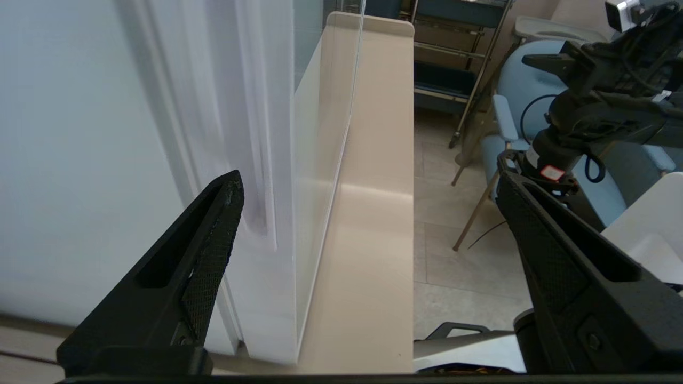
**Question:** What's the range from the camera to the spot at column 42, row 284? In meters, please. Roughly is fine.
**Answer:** Approximately 0.23 m

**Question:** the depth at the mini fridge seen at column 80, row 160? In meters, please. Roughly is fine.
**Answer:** Approximately 0.14 m

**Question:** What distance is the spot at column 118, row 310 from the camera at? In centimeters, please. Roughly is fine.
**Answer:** Approximately 7 cm

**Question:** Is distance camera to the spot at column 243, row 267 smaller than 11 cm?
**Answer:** No

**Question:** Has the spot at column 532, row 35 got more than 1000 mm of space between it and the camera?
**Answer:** Yes

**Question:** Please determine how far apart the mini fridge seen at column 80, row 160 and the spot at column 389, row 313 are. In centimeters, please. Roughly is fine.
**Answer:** Approximately 28 cm

